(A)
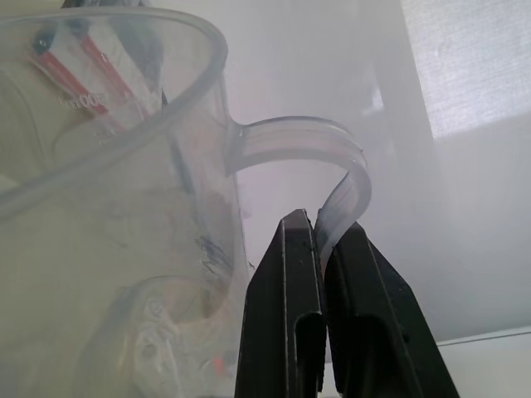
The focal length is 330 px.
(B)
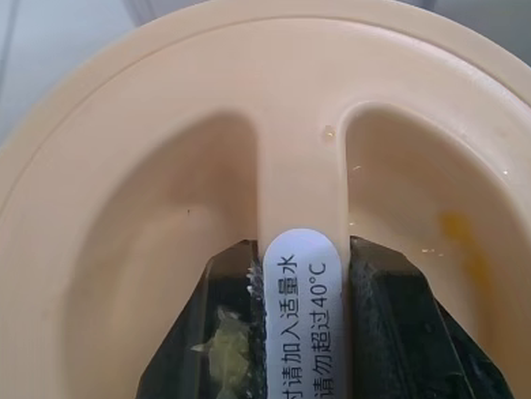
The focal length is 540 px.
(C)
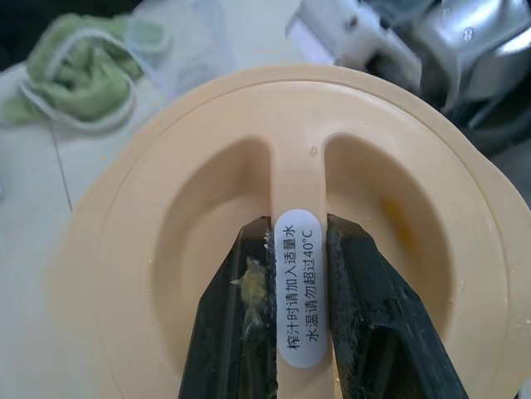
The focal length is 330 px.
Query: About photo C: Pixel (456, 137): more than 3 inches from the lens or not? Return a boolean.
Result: true
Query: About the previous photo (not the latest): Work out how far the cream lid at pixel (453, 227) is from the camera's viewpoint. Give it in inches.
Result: 4.3
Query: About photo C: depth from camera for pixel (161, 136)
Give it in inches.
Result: 4.2
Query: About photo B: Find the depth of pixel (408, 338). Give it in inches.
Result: 2.7
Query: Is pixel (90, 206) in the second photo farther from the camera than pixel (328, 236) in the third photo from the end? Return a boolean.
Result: true
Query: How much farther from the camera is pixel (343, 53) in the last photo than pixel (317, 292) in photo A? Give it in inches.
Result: 3.0
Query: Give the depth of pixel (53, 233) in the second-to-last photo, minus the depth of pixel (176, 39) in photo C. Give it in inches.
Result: -12.7
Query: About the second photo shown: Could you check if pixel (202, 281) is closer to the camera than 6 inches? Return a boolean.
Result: true
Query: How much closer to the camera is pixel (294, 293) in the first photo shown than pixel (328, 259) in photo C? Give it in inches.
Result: 0.9
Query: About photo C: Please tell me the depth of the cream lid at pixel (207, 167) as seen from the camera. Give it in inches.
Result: 4.1
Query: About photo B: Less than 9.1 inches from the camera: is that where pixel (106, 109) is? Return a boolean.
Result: true
